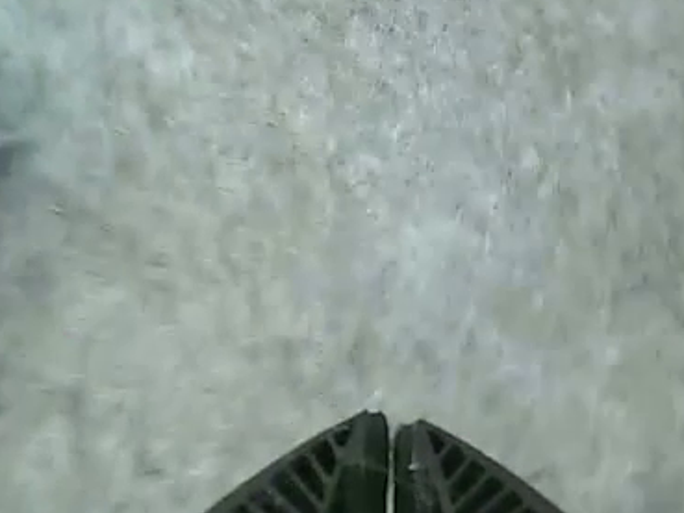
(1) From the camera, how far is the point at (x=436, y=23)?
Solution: 24 cm
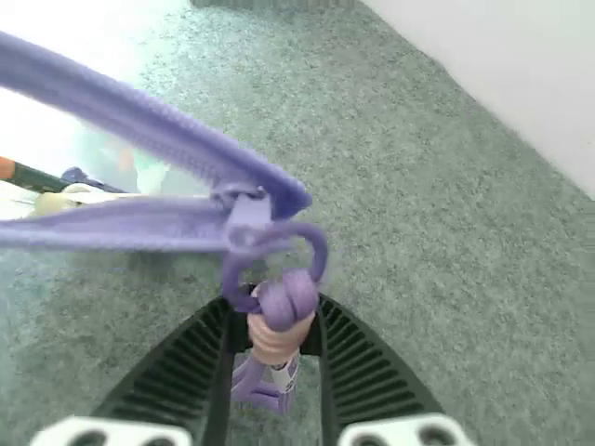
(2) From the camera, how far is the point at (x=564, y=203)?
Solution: 38 cm
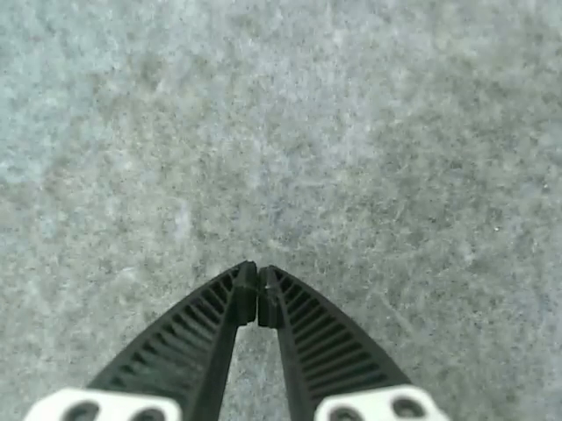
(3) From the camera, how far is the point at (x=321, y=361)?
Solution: 9 cm
